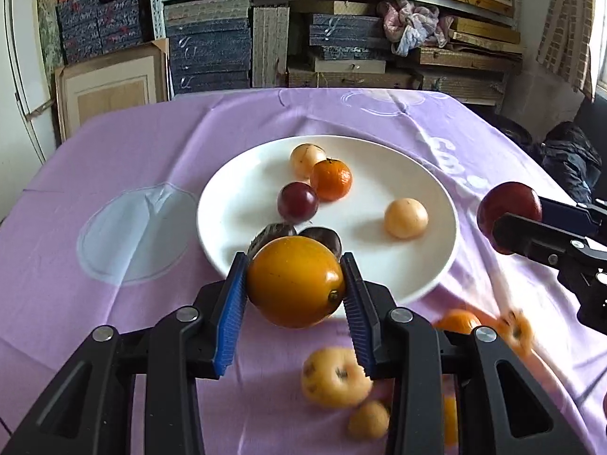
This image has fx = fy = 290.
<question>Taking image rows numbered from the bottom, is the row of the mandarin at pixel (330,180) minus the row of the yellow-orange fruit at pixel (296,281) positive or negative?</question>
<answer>positive</answer>
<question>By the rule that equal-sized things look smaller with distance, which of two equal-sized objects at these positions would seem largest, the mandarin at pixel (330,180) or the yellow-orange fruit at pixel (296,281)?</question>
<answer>the yellow-orange fruit</answer>
